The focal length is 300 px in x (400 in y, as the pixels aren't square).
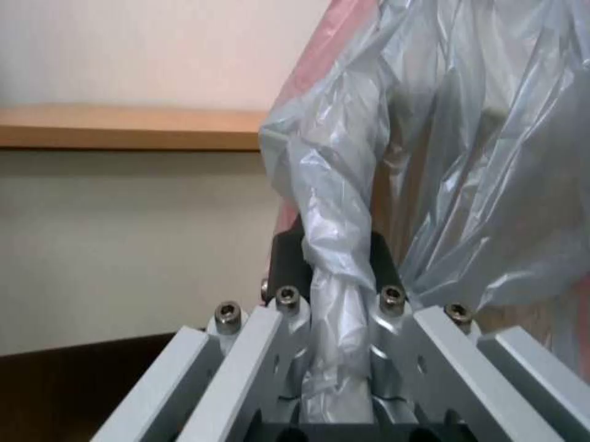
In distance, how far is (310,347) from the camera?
0.321 ft

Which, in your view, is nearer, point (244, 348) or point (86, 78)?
point (244, 348)

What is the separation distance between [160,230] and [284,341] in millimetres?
228

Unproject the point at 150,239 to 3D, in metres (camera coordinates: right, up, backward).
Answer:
(-0.134, -0.013, -0.279)

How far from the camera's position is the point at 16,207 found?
0.25 metres

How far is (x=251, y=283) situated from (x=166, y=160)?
0.402 feet

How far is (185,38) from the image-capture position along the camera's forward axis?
543 mm

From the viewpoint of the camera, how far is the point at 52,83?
50.9 cm

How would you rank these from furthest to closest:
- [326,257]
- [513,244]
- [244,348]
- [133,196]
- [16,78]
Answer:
1. [16,78]
2. [133,196]
3. [513,244]
4. [326,257]
5. [244,348]

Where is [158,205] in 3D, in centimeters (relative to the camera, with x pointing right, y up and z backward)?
(-12.4, 1.0, -27.4)

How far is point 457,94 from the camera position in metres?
0.13

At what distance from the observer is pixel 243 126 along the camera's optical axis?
272mm

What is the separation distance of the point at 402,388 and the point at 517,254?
0.10 meters

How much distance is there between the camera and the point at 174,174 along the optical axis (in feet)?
0.89

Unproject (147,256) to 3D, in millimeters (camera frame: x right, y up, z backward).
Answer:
(-138, -25, -282)

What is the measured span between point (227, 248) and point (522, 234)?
0.775ft

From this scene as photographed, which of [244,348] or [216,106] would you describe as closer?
[244,348]

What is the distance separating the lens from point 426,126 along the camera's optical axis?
0.13 meters

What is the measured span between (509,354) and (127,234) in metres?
0.29

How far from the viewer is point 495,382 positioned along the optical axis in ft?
0.21

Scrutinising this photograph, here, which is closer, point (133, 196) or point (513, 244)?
point (513, 244)

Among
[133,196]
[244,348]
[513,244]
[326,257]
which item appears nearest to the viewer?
[244,348]

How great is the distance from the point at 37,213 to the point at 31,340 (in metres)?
0.09
